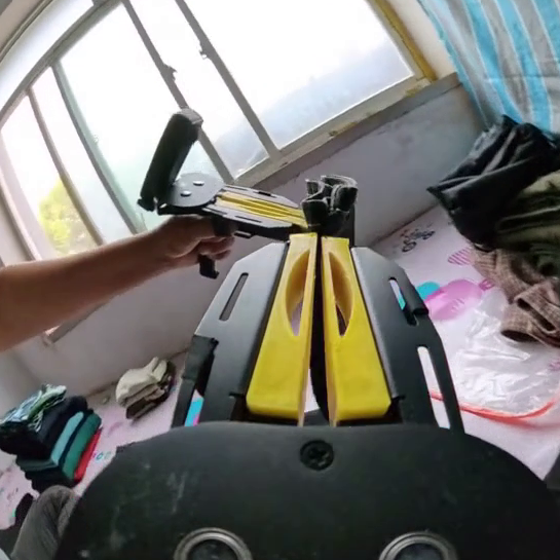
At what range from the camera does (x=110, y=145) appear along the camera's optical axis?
5.059 ft

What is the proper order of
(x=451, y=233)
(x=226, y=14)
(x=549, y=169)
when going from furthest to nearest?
(x=226, y=14), (x=451, y=233), (x=549, y=169)

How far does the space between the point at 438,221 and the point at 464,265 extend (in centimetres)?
45.6

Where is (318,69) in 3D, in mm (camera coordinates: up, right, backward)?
(1199, 191, -1368)

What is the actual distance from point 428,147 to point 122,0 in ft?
7.109

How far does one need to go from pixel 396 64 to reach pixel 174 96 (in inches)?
53.33

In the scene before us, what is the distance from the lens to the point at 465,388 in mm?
497

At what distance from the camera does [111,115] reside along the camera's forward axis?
147.7cm

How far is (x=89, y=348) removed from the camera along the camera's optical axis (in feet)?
5.707

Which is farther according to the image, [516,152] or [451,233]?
[451,233]

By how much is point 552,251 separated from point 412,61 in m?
1.501

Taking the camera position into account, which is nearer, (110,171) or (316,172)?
(316,172)

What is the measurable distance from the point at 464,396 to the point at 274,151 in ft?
4.793

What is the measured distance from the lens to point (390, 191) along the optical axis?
4.316ft

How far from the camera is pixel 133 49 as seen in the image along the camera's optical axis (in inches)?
52.30

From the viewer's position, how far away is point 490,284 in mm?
672

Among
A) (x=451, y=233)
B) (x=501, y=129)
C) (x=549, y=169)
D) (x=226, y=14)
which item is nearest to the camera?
(x=549, y=169)

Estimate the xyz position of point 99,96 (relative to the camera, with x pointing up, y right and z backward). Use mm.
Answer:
(1100, -1215, -1431)

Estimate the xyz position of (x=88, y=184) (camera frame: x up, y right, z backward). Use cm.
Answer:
(55.7, -126.2, -160.9)

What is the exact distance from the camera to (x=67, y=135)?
149.2 cm

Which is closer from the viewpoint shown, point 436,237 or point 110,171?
point 436,237

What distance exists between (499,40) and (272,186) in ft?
3.852

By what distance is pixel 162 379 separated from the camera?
1.341m
